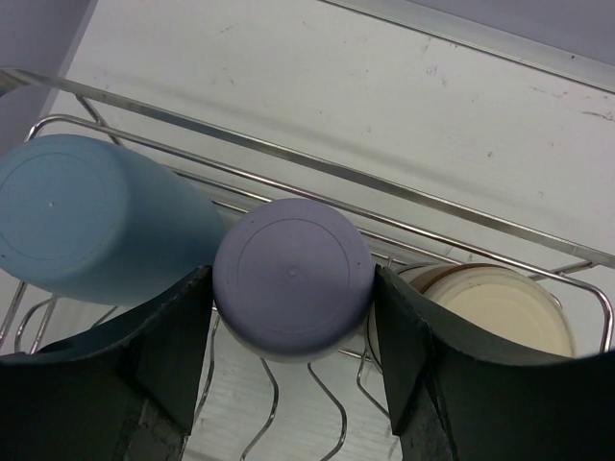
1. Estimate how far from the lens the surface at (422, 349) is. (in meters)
About 0.080 m from the camera.
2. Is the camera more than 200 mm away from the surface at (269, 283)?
No.
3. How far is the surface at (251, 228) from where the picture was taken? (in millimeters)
130 mm or so.
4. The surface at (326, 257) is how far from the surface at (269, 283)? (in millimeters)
I'd say 21 mm.
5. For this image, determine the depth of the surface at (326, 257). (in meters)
0.128 m, roughly.
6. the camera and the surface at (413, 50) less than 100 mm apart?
No.
